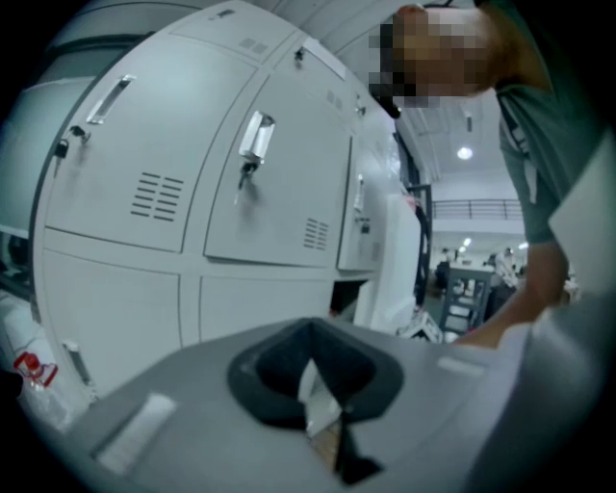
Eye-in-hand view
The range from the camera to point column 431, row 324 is 8.7 in.
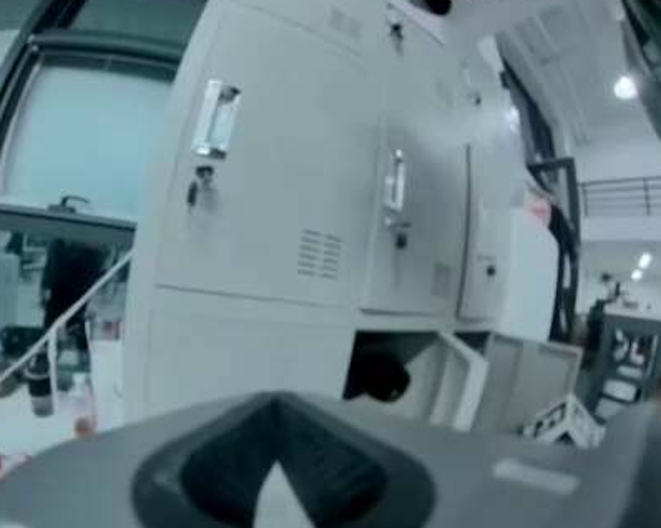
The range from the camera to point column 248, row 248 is 11.5 in.
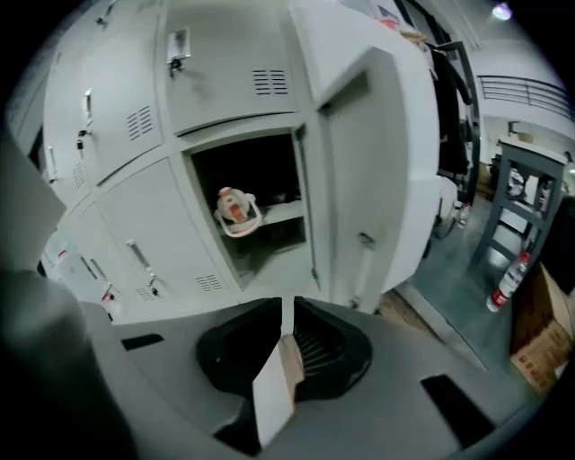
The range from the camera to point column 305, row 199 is 12.5 in.
